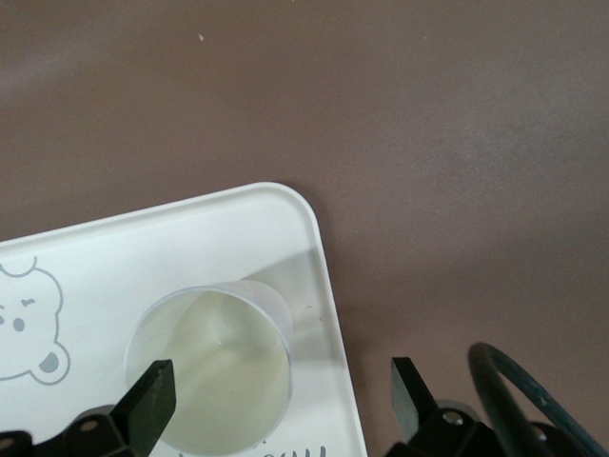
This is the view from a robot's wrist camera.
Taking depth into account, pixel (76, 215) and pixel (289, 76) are 0.173 metres apart.
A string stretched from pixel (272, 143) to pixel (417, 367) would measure 0.172 metres.
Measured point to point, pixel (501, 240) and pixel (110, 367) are 0.273 metres apart.
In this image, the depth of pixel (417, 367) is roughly 0.234 metres.
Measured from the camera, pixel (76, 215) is 0.251 metres away.
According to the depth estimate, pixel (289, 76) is 0.237 metres from the camera.
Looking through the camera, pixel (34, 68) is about 0.251 metres away.
